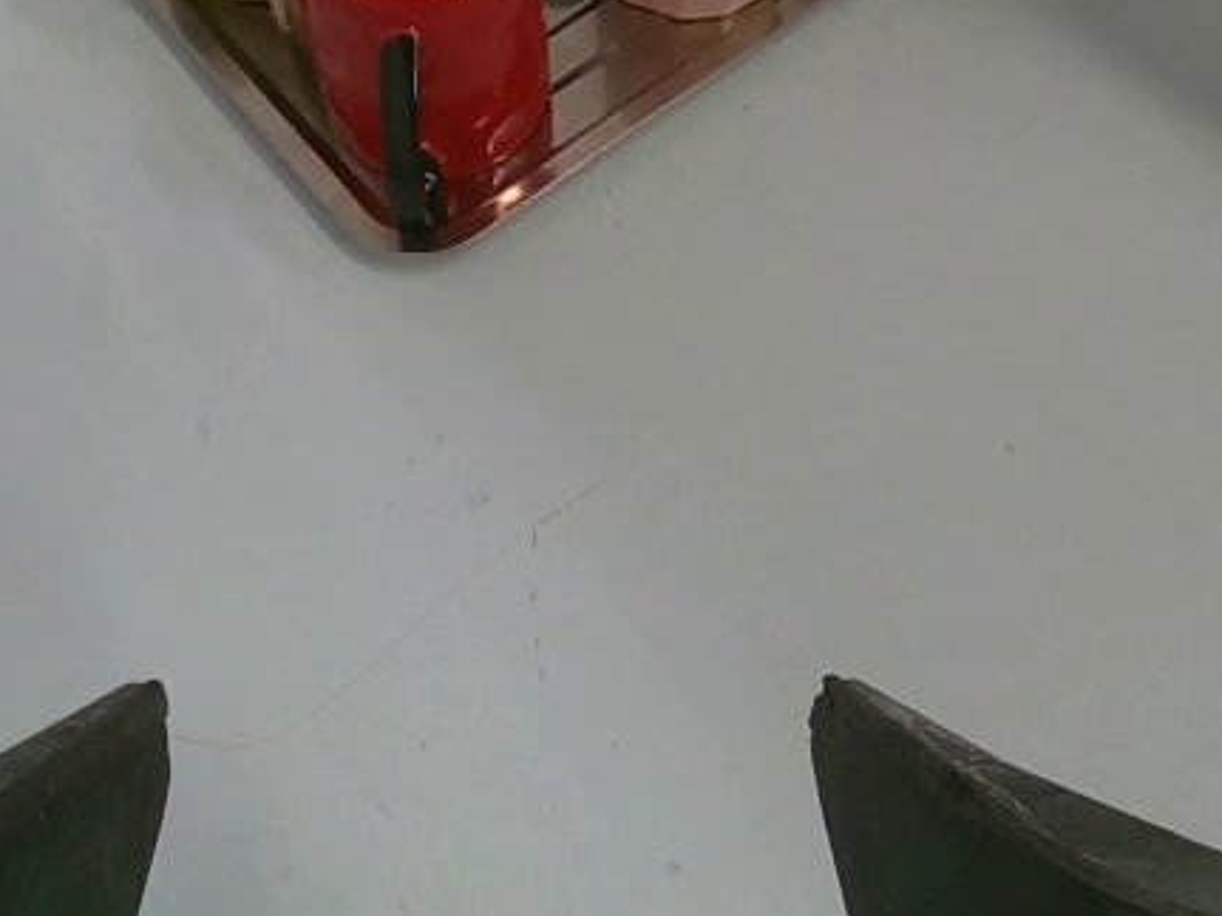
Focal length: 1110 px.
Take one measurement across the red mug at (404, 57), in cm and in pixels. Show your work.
True span ≈ 8.1 cm
Endpoints: (317, 65), (545, 45)
Span in the image = √((545 - 317)² + (65 - 45)²) = 229 px
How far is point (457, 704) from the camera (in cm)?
35.8
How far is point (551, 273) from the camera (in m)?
0.407
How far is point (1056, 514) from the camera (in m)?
0.362
